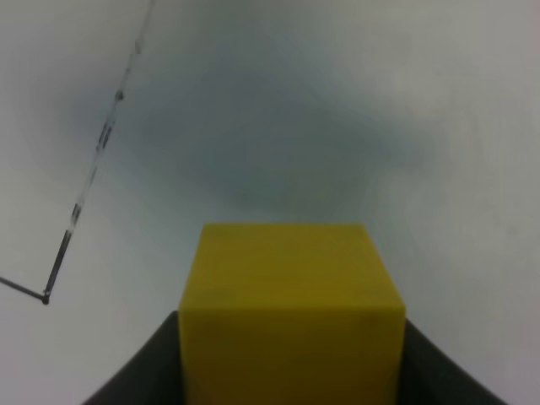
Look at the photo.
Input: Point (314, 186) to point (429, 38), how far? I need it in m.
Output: Estimated: 0.067 meters.
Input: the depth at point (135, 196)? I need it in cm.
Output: It's roughly 21.1 centimeters from the lens.
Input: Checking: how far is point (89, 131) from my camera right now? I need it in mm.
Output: It's roughly 203 millimeters from the lens.
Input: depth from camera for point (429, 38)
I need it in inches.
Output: Its depth is about 7.1 inches.
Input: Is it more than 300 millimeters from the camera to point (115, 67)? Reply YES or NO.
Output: NO.
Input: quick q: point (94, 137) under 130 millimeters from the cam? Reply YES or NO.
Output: NO.
